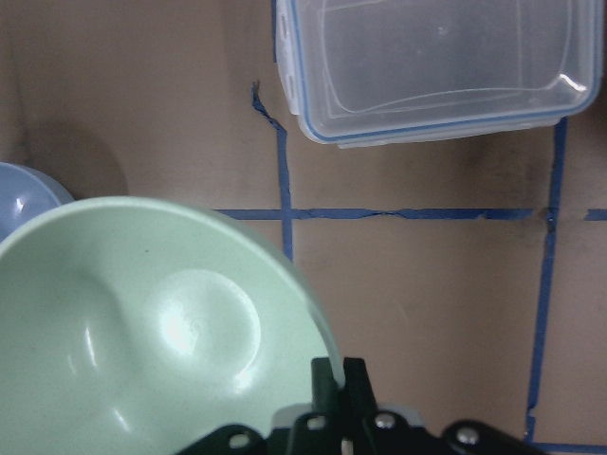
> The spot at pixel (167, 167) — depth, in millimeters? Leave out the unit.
414
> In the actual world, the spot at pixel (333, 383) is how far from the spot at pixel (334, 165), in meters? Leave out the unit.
0.279
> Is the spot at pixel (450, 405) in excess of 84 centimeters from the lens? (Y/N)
N
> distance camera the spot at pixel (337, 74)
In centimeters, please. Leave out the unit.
35.9
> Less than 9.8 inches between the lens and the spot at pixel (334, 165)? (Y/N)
N
